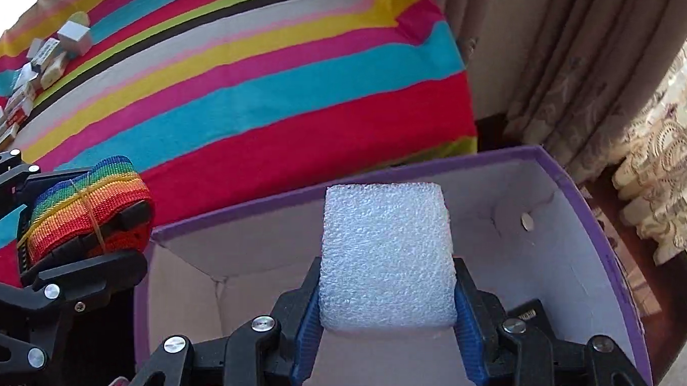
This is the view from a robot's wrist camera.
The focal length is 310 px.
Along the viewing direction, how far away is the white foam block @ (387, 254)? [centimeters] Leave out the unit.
9.6
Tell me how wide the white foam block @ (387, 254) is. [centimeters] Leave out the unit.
4.2
